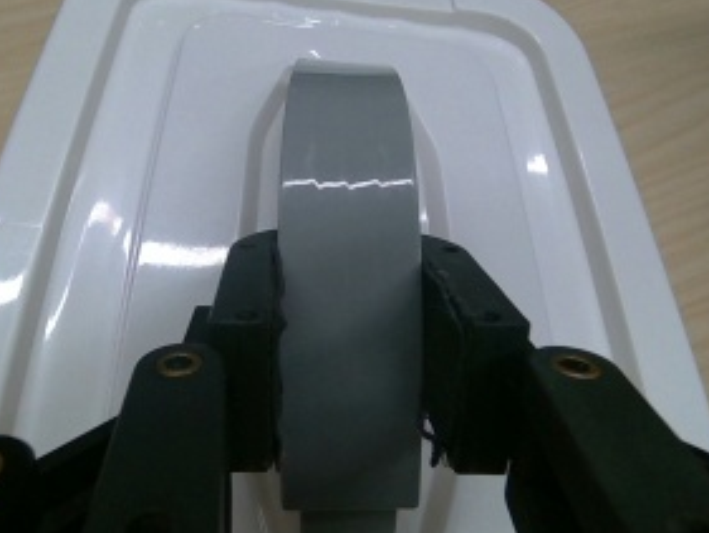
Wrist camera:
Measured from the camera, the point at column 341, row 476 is 96 mm away.
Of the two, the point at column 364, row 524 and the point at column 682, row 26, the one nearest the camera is the point at column 364, row 524.
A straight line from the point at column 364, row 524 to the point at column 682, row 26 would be 335 mm long.
